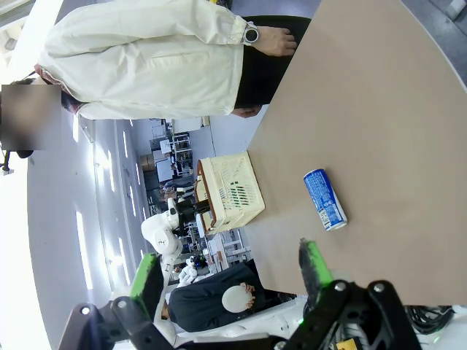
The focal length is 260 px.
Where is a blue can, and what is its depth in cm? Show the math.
Location: (330, 211)
Edges: (314, 204), (335, 195)
Size in the image = √((335 - 314)² + (204 - 195)²) = 23 px
Real size ≈ 5.0 cm
Distance from the camera = focal length × real size / size in the image = 260 × 5.0 / 23 = 56.5 cm
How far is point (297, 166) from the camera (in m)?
0.70
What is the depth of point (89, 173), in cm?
404.5
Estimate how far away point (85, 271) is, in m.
2.88
